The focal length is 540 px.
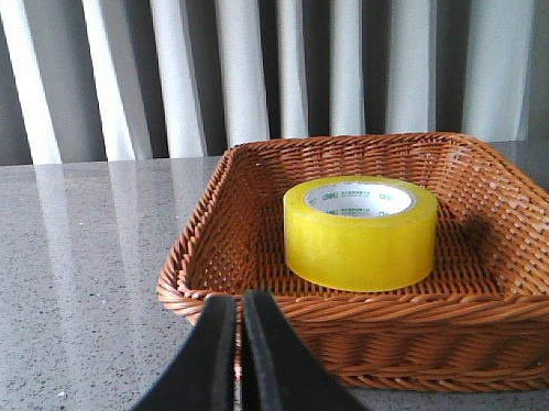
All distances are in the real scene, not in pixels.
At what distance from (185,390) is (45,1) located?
780 millimetres

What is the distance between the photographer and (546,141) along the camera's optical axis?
2.475ft

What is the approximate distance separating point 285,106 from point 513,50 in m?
0.301

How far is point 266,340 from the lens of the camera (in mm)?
89

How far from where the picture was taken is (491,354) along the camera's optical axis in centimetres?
28.0

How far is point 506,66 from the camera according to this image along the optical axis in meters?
0.721

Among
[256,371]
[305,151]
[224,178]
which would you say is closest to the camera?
[256,371]

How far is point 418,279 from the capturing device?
1.261 feet

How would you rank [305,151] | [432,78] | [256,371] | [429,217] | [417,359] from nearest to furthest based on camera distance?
[256,371], [417,359], [429,217], [305,151], [432,78]

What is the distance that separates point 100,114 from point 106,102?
26mm

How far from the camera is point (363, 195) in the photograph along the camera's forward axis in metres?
0.437

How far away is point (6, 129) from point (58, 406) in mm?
634

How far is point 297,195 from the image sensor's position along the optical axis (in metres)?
0.416

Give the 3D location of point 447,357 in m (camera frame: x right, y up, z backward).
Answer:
(0.087, -0.077, -0.282)

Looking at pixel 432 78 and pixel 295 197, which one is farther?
pixel 432 78

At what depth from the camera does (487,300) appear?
0.855ft

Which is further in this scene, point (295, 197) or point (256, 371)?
point (295, 197)

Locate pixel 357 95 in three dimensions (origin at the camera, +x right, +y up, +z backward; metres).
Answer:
(0.112, 0.150, -0.736)

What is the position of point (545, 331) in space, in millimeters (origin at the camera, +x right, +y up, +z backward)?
(125, -58, -260)

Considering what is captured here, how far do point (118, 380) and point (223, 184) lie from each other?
0.602 ft

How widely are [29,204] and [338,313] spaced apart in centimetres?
48.5

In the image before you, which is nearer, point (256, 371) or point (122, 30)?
point (256, 371)

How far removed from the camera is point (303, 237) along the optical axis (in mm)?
381
